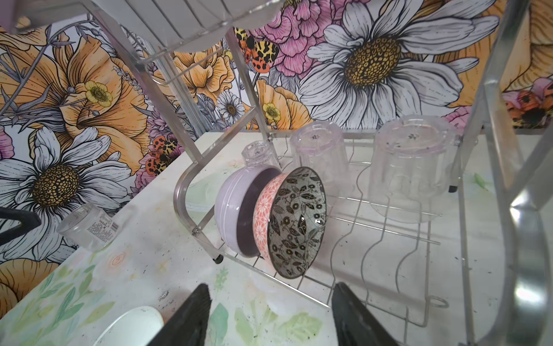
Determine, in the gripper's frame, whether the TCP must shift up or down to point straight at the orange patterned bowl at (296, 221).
down
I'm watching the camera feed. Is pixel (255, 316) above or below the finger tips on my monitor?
below
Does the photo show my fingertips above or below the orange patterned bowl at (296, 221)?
below
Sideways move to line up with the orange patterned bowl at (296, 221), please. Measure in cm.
right 3.8 cm
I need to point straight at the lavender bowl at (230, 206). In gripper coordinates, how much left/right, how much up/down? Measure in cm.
left 4.1 cm, down 2.7 cm
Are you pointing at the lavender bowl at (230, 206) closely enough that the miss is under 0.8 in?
no
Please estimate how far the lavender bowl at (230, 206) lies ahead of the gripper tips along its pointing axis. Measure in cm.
11.5 cm
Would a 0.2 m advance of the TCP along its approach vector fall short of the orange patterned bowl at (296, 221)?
no
